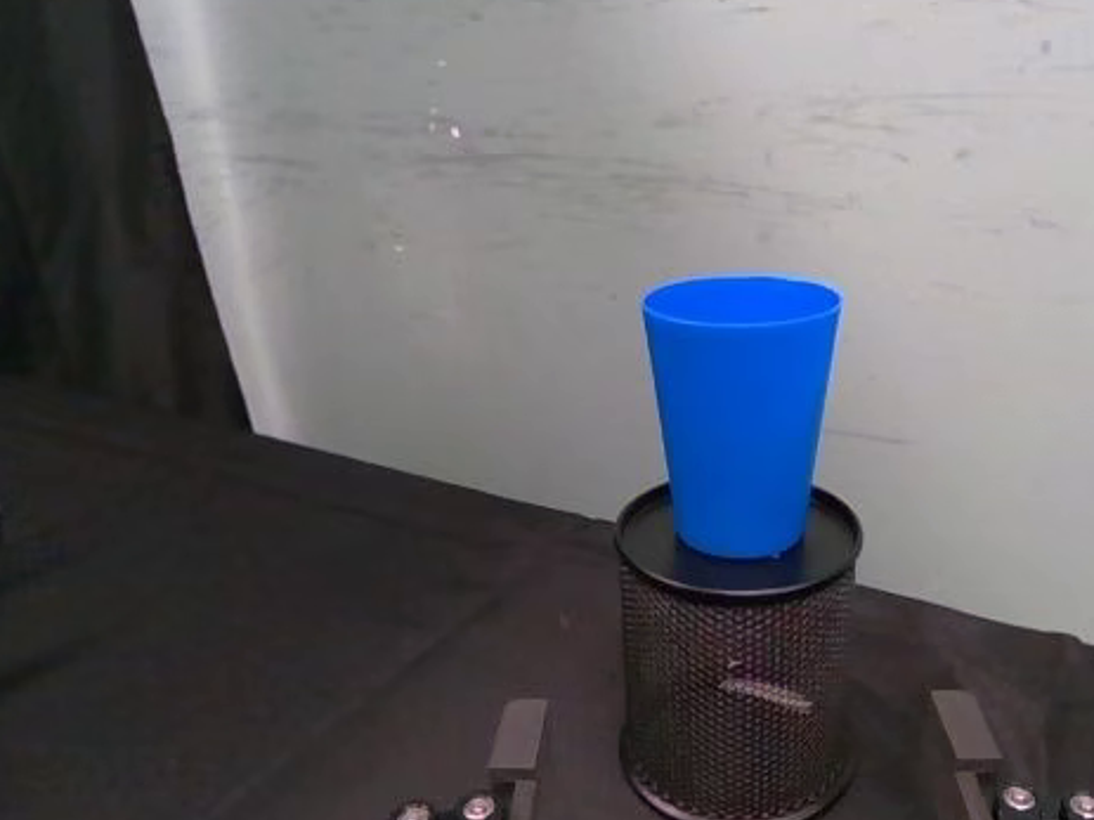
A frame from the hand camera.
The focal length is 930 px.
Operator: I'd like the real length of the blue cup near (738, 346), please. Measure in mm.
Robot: 96 mm
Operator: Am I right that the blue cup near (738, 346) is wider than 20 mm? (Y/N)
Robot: Y
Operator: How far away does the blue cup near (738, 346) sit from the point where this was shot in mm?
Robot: 265 mm
